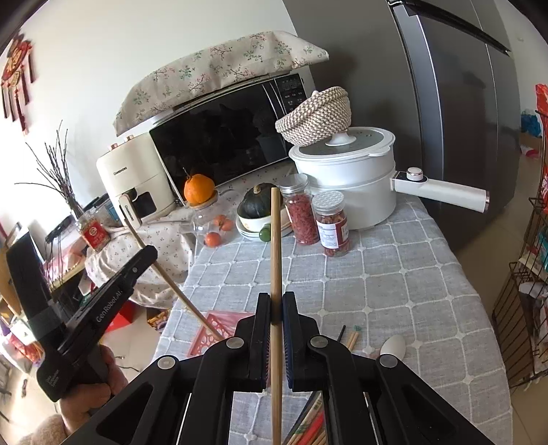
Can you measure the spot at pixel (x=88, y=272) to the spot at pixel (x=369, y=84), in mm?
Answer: 1137 mm
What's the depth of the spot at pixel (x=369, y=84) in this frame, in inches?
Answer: 20.2 in
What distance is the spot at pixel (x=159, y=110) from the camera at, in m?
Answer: 0.453 m
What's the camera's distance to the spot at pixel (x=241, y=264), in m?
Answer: 0.493 m
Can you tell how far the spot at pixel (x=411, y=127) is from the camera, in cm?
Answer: 45.2 cm
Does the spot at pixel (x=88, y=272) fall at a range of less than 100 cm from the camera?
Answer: Yes
